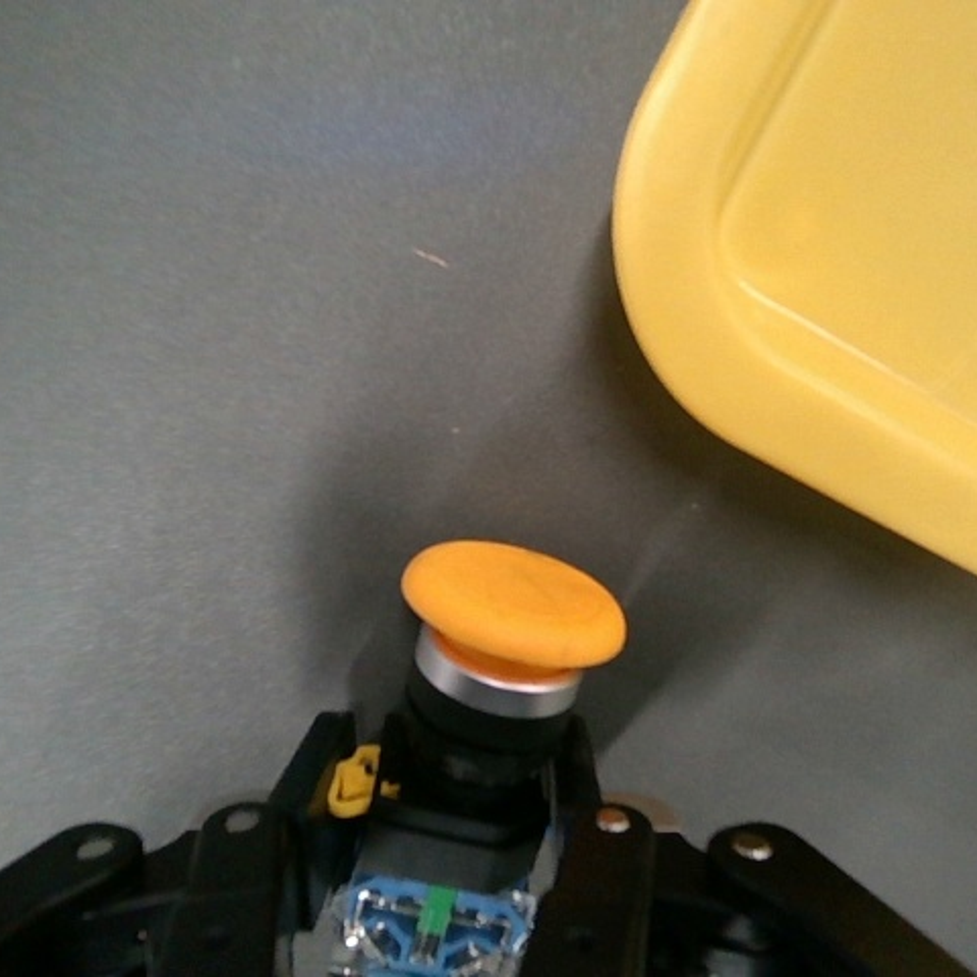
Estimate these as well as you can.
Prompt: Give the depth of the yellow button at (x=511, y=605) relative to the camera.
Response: 12.7 centimetres

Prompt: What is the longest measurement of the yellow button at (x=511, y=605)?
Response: 3.7 centimetres

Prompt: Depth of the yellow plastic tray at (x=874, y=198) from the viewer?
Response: 13.9 centimetres

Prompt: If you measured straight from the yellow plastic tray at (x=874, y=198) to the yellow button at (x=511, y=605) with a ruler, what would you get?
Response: 9.7 centimetres

